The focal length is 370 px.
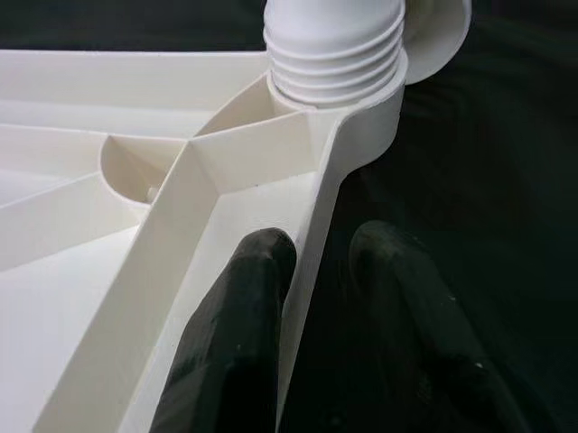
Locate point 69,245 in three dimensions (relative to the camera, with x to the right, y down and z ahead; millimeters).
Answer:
(-109, 17, 176)

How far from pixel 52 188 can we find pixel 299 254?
0.12 m

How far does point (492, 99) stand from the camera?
0.18 m

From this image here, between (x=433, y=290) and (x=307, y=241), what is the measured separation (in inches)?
2.34

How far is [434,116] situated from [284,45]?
0.300 feet

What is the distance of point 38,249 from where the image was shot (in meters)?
0.17

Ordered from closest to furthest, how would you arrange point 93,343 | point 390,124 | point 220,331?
point 220,331, point 93,343, point 390,124

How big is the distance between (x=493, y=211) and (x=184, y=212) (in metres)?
0.13

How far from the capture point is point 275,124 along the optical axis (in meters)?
0.16

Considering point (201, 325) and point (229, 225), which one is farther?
point (229, 225)

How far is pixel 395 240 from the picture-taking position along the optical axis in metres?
0.08

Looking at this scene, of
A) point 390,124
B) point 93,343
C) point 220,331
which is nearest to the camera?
point 220,331

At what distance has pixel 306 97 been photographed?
0.474ft

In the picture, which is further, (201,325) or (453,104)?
(453,104)

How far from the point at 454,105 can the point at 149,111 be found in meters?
0.18

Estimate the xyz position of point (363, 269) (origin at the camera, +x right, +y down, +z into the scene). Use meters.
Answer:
(0.016, 0.014, 0.084)

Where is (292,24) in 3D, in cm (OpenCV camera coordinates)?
(0.0, -6.6, 12.8)

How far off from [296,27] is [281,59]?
14 mm

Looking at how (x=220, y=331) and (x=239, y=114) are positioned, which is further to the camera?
(x=239, y=114)

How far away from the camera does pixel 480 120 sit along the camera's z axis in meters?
0.18

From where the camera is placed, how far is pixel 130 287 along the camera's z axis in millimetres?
126

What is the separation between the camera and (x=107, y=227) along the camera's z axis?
17.2 centimetres

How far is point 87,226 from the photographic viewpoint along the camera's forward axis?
171 millimetres
